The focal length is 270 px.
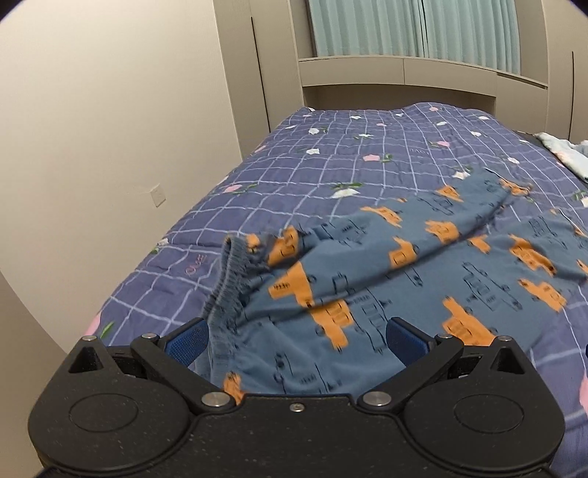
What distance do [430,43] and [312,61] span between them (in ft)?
3.271

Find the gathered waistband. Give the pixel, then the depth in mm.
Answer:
(228, 283), 271 mm

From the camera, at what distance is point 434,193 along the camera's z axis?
470 mm

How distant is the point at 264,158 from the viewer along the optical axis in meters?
0.732

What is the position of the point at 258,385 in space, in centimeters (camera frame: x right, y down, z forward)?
(-3.3, 10.8, 20.6)

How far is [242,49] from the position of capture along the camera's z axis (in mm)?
1508

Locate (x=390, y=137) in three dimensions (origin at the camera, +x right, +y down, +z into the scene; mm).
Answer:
(293, -371, 785)

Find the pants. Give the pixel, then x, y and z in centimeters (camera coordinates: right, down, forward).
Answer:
[386,287], at (10.0, 3.8, 30.0)

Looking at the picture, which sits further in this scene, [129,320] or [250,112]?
[250,112]

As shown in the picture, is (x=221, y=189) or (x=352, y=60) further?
(x=352, y=60)

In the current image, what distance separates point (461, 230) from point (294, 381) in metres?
0.303

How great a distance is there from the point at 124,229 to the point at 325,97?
5.282 feet

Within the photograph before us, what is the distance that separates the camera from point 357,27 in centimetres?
158.4

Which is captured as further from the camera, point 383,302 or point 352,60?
point 352,60

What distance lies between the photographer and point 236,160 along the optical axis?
1.979 meters

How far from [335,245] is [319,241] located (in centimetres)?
2.8

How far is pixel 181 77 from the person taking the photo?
4.108ft

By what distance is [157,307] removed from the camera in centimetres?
31.7

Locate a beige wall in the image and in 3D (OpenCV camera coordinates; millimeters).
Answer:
[110, 129], at (-825, -550, 910)

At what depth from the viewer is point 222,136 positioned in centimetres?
176.2
